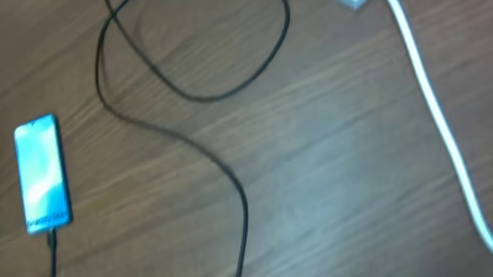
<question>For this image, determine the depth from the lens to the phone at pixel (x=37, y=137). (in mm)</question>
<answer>About 565 millimetres.</answer>
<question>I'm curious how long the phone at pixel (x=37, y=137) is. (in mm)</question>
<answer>It comes to about 158 millimetres.</answer>
